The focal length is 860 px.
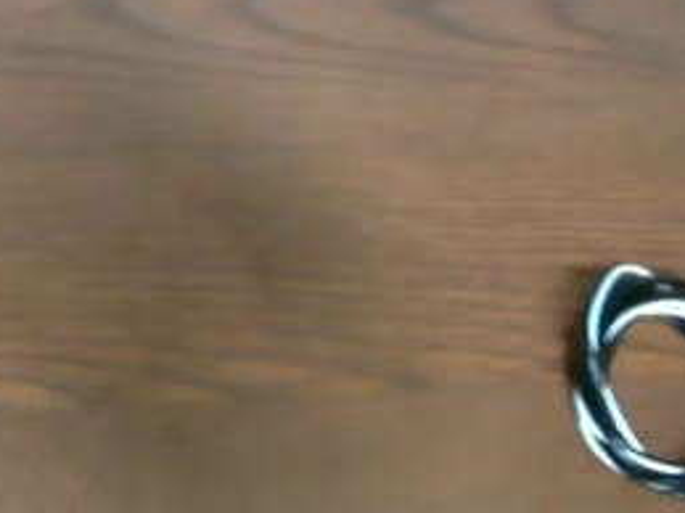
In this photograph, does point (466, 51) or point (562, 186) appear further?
point (466, 51)

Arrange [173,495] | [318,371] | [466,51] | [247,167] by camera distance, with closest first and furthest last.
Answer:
[173,495] < [318,371] < [247,167] < [466,51]

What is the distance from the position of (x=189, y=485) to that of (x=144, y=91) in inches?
9.03

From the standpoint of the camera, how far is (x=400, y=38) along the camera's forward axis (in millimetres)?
542

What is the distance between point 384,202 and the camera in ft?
1.605

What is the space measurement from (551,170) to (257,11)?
201mm

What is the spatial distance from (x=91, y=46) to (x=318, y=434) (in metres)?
0.265

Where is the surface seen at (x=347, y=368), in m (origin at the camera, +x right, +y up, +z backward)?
(0.002, -0.058, -0.442)

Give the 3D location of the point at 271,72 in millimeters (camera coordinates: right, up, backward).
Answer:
(-43, 108, -517)

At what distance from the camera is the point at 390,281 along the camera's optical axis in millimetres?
468

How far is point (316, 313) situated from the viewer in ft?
1.487

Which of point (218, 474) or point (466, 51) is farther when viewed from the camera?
point (466, 51)

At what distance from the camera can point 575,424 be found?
448mm

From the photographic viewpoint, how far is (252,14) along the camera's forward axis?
1.750 ft

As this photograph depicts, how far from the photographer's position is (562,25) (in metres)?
0.566

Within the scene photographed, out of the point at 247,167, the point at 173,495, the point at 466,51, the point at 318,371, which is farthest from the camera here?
the point at 466,51

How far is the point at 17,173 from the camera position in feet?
1.517

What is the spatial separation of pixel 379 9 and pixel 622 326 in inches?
9.64

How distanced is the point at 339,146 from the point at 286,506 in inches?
8.15

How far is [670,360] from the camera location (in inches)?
18.63

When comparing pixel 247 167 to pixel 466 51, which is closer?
pixel 247 167

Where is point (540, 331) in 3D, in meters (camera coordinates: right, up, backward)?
(0.106, -0.041, -0.469)

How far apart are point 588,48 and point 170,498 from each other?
0.376 m
